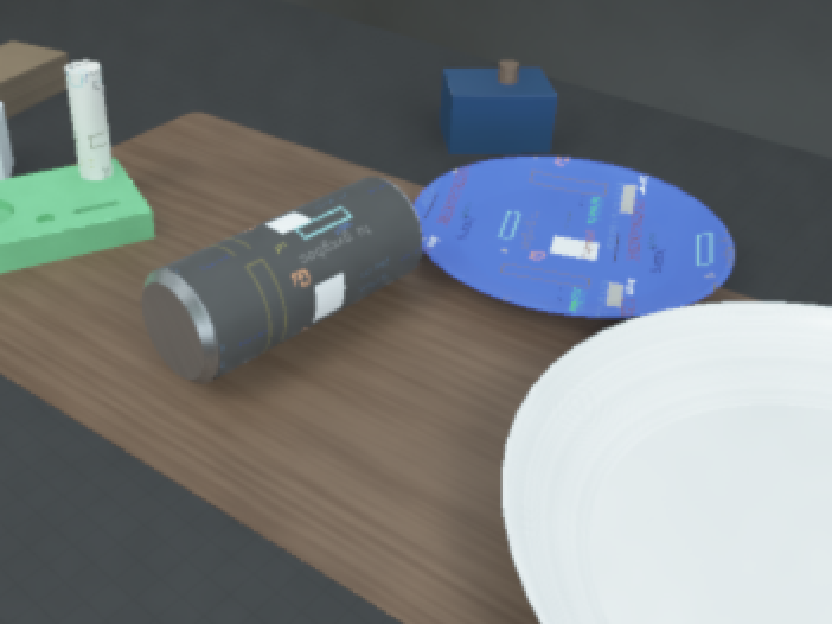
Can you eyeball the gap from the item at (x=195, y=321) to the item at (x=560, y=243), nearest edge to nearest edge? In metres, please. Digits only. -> 0.009
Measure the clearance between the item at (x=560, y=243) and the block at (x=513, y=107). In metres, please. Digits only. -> 0.031
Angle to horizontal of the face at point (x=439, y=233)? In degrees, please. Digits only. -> 21
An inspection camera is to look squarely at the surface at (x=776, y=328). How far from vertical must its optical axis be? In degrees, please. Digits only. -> 46
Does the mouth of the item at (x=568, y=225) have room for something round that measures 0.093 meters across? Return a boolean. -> true
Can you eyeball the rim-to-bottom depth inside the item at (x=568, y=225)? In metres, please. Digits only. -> 0.009
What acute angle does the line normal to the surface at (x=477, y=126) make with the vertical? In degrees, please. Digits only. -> 90
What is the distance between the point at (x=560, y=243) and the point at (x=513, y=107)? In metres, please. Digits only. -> 0.122
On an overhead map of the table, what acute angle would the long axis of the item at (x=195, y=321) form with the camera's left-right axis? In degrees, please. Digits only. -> 48
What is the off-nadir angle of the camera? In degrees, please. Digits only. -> 55
